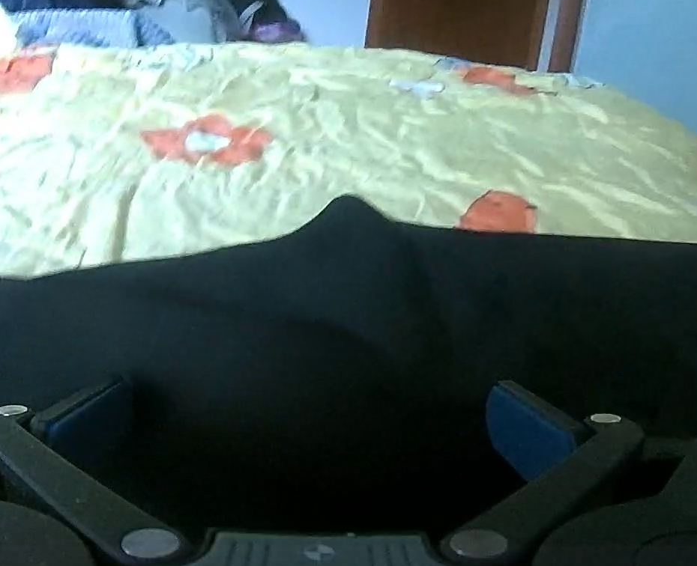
(1) Locate the bedspread with one point. (Use "null" if it's out of view.)
Solution: (324, 122)
(2) The spot at (100, 126) vs the spot at (210, 106): is the first one nearer the camera?
Solution: Yes
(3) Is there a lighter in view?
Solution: No
(4) distance from camera to the spot at (456, 33)? Tell me briefly.
Solution: Maybe 235.0 centimeters.
